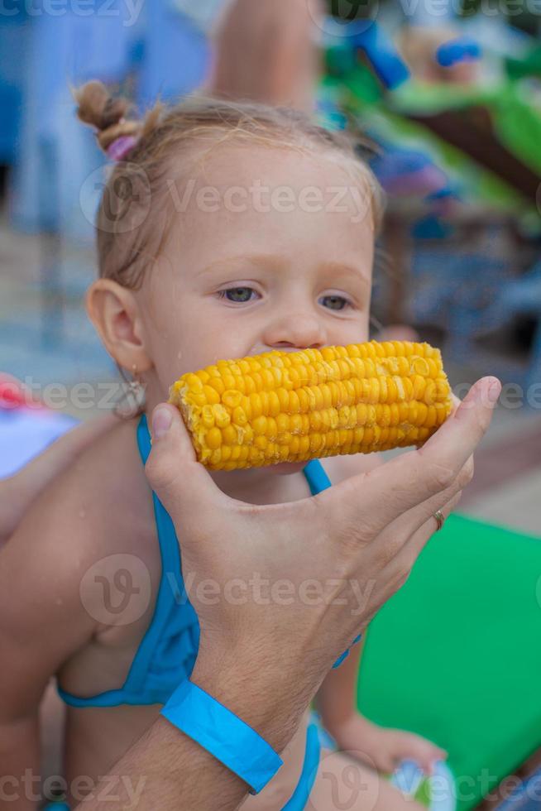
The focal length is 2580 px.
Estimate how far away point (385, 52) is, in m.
3.358
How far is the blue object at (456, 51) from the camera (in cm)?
388.9
